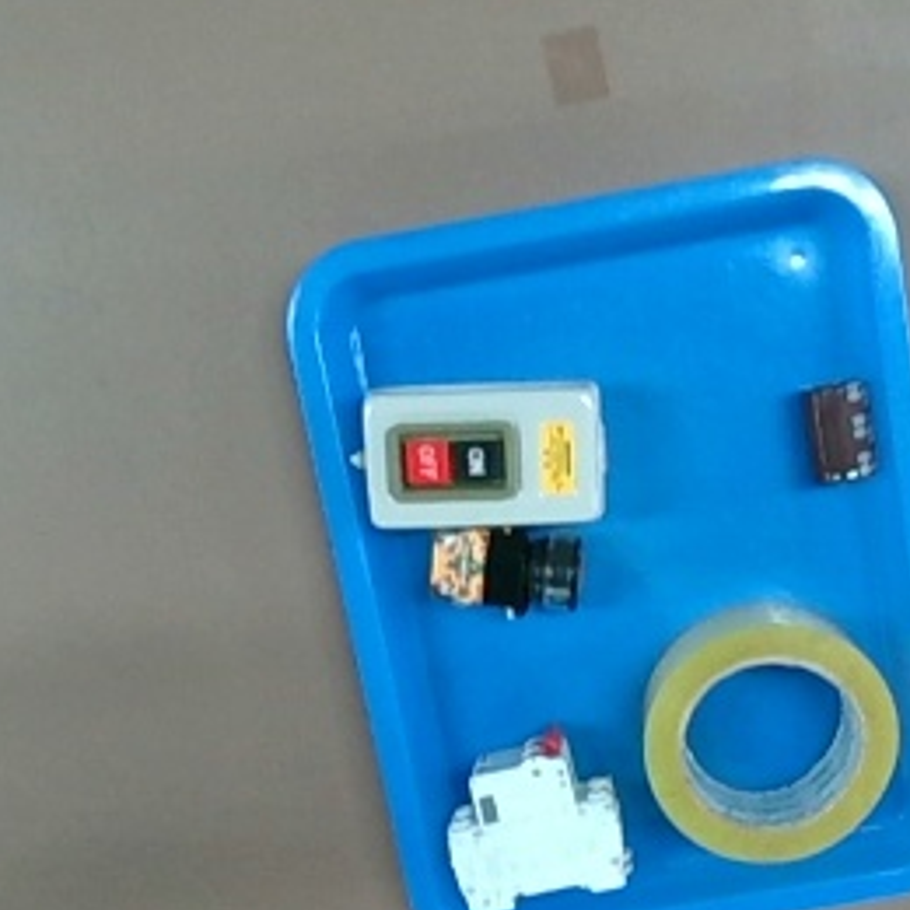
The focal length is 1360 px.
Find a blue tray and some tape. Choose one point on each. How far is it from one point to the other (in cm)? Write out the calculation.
Blue tray: at (708, 299), depth ≈ 60.3 cm
Tape: at (747, 824), depth ≈ 61.3 cm
Gap across the image ≈ 23.5 cm
Depth gap = 61.3 - 60.3 = 1.0 cm
Distance = √(gap across the image² + depth gap²) = √(23.5² + 1.0²) = 23.5 cm
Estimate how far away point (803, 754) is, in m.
0.650
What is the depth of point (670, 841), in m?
0.656
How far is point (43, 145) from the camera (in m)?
0.590
